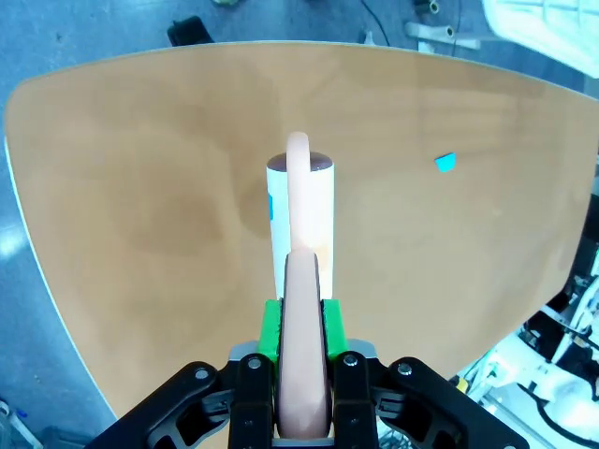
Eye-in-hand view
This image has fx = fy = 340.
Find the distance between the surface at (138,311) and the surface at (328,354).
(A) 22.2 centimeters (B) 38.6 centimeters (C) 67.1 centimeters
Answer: A
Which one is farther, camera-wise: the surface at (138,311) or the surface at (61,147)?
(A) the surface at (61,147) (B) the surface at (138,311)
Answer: B
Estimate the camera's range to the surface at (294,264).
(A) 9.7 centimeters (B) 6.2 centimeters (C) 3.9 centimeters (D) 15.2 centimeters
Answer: D
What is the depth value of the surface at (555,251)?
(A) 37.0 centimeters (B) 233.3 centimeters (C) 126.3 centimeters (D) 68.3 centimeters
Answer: D
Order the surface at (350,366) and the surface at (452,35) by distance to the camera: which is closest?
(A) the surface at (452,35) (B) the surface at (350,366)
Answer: B
